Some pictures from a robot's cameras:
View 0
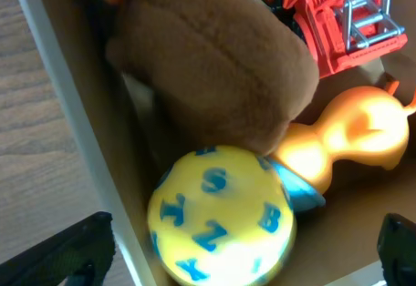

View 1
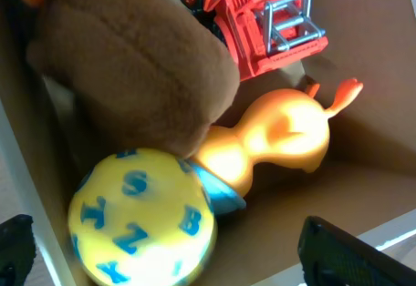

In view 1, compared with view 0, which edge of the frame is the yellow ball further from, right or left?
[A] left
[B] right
[B]

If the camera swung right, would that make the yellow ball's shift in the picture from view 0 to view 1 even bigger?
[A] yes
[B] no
[A]

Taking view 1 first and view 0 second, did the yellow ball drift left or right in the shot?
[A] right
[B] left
[A]

